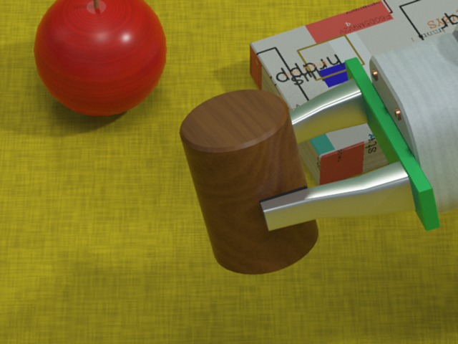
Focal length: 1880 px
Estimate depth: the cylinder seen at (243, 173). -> 72.9 cm
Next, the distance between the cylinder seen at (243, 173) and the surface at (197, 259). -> 19.5 cm
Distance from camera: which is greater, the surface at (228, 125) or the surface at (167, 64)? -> the surface at (167, 64)
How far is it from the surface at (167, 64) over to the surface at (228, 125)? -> 26.9 cm
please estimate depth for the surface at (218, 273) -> 91.2 cm
